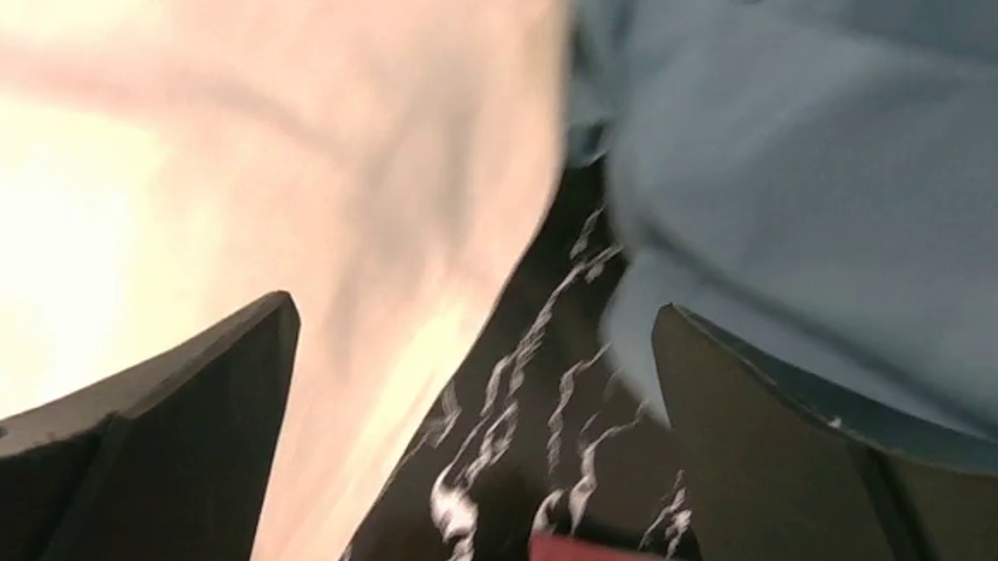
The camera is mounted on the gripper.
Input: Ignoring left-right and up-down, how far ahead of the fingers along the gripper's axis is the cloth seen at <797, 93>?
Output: Approx. 87 millimetres.
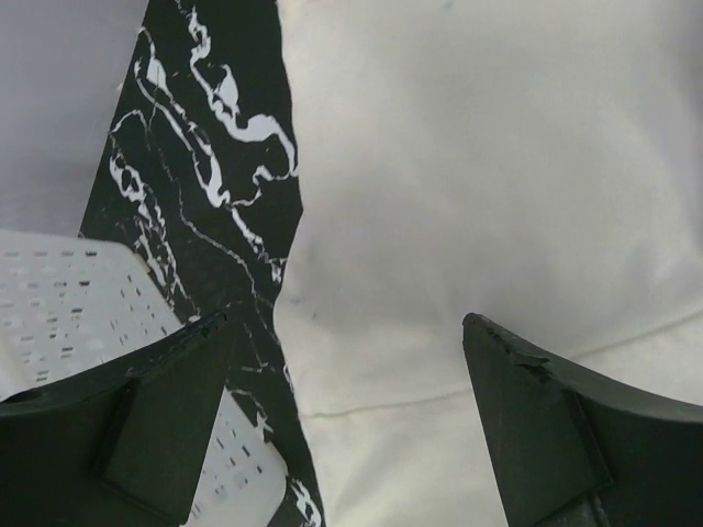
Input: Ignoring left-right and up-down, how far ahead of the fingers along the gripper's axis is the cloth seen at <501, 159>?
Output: Approx. 36 millimetres.
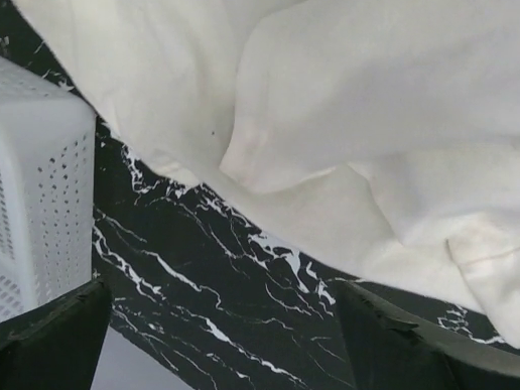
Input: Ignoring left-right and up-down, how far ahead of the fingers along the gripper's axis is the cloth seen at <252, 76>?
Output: Approx. 122 millimetres.
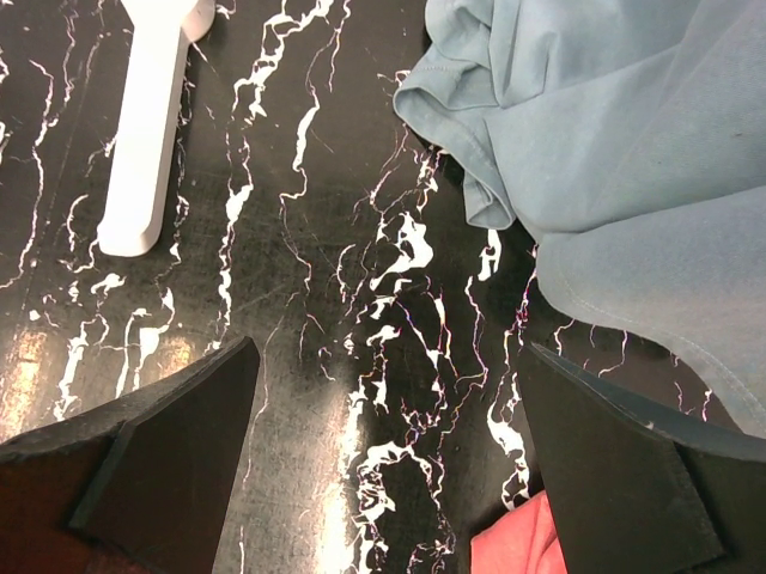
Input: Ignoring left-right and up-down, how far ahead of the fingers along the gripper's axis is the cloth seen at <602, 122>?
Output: Approx. 152 millimetres.
